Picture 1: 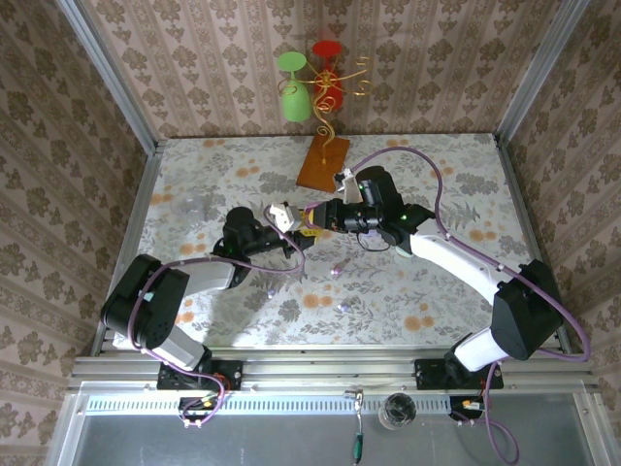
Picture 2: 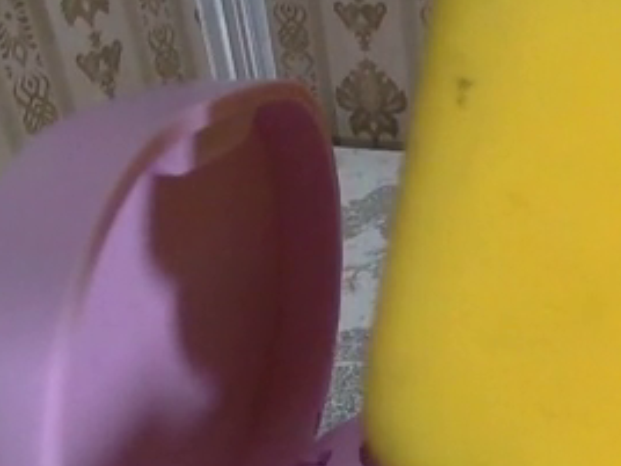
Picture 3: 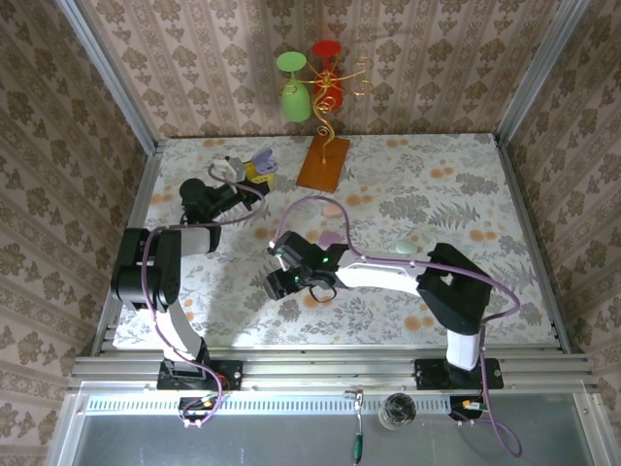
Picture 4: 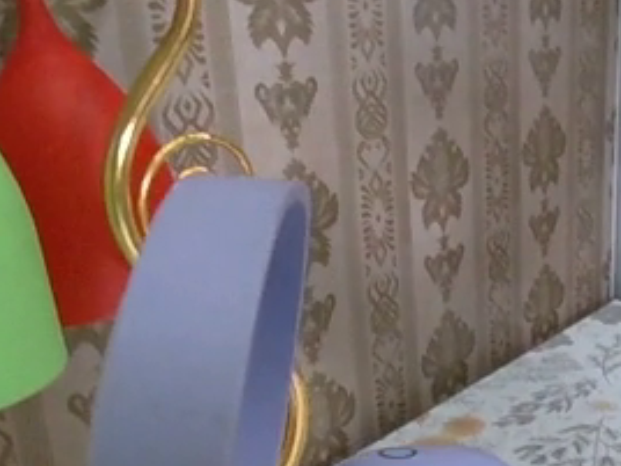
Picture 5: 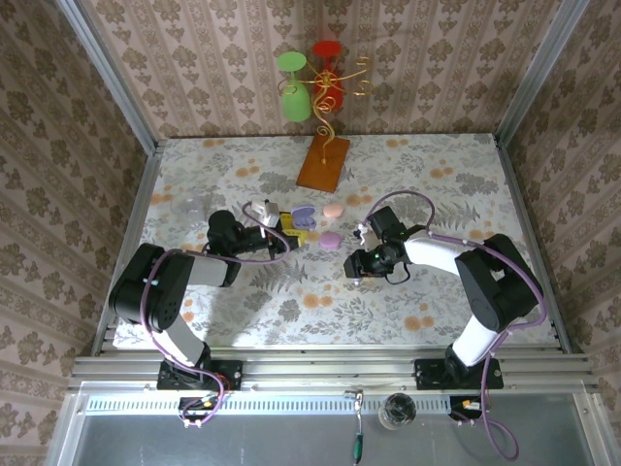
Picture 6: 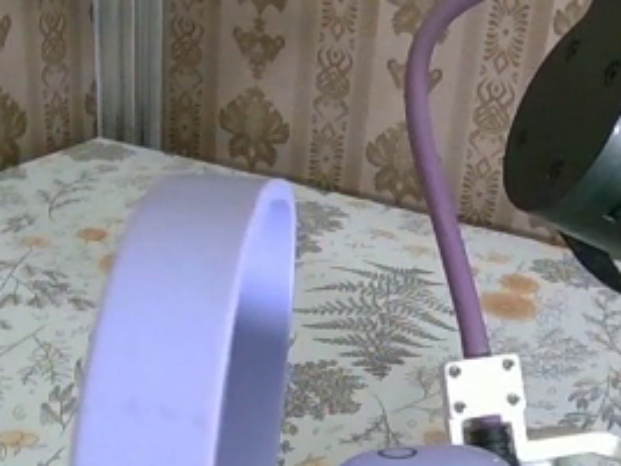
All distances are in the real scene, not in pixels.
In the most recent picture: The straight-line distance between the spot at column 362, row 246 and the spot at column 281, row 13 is 9.8 in.
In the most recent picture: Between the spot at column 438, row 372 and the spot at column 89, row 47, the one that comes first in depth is the spot at column 438, row 372.
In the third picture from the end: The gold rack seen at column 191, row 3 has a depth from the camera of 12.2 in.
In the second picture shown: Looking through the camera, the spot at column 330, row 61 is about 32.0 in away.
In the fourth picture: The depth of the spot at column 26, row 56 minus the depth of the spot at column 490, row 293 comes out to -13.0 in.
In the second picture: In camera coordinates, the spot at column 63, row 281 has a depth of 1.9 in.
